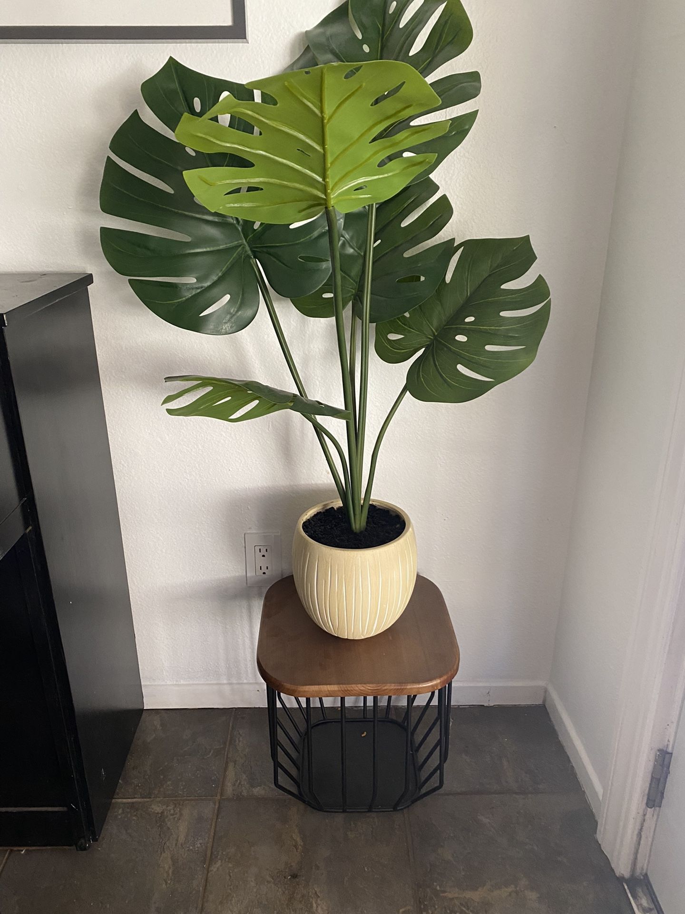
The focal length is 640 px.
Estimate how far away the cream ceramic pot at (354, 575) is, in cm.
113.0
